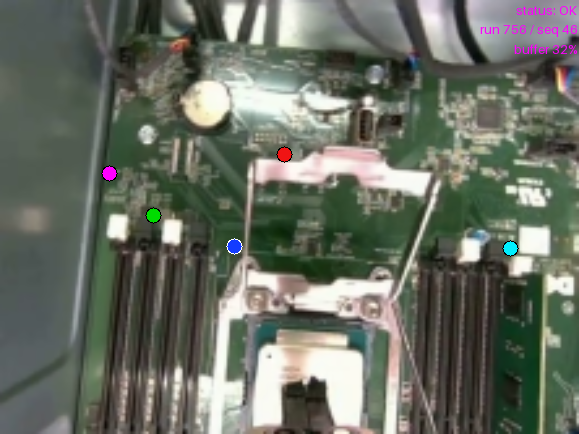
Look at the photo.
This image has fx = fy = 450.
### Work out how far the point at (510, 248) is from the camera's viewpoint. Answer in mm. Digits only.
195

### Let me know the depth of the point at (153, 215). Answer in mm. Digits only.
183

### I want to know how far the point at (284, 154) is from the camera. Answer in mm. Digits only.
190

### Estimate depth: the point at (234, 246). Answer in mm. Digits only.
185

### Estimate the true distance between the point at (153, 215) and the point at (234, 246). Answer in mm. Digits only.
36

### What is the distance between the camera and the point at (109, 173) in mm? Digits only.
183

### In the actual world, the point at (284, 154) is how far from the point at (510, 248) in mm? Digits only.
105

